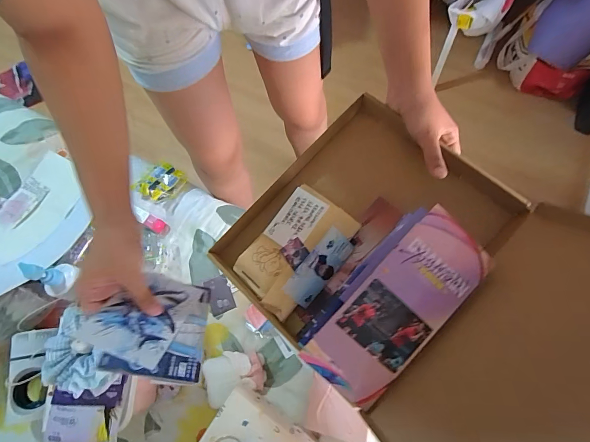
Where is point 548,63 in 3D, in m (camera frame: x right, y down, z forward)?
(0.906, -0.563, 1.185)

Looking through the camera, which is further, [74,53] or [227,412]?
[227,412]

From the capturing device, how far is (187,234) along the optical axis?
0.817 meters

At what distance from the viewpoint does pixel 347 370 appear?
34.2 cm

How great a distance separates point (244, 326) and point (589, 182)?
1.228m

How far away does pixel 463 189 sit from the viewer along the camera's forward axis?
437 millimetres

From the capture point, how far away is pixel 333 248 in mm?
416

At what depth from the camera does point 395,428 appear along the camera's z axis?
0.339 metres

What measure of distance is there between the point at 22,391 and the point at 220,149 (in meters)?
0.630

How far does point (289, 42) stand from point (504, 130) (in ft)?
4.110

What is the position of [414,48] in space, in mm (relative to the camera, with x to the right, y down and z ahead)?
(140, -204, 391)

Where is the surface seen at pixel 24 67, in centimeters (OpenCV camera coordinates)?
(-120.5, -68.4, 147.6)

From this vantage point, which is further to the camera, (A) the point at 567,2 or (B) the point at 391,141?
(A) the point at 567,2

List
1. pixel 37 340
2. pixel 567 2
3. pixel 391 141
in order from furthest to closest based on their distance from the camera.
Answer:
pixel 567 2 > pixel 37 340 > pixel 391 141

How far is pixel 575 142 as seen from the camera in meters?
1.240

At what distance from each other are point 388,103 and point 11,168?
1.005 m

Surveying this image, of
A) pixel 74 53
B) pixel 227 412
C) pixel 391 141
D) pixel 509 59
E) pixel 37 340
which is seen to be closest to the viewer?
pixel 74 53

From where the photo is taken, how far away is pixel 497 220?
0.427 metres

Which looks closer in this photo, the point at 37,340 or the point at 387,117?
the point at 387,117

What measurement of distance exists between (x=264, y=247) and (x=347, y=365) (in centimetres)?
17.2

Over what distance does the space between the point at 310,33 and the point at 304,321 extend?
49.3cm

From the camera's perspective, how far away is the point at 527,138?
136.5cm

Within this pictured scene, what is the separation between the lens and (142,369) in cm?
33.7
